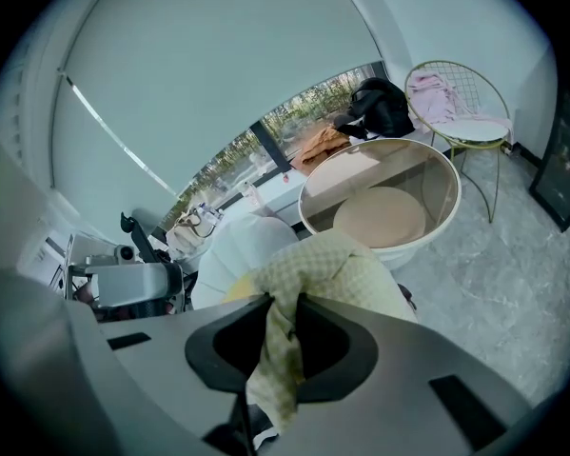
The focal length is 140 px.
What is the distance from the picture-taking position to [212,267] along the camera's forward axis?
95.0 cm

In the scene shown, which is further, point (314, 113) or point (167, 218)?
point (167, 218)

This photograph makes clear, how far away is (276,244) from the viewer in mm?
656

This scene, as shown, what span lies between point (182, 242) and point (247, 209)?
671 millimetres

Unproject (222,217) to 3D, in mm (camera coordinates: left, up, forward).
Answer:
(550, 90, 1192)

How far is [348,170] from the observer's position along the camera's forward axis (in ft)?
2.514

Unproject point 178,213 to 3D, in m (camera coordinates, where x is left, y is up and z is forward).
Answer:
(1.363, 0.178, 1.579)

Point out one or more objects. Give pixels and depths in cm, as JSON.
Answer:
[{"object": "pale yellow checked cloth", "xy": [343, 266], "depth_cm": 10.8}]

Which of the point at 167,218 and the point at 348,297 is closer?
the point at 348,297

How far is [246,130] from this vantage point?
908mm

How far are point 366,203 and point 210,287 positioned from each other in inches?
45.10

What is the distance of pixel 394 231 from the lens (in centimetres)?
55.9

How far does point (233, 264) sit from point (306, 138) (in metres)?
1.128

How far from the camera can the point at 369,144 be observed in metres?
0.629

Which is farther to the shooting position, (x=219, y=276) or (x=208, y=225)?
(x=208, y=225)

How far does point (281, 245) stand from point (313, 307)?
1.872 ft

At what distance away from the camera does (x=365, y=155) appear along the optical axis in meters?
0.704

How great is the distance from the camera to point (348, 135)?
2.467ft
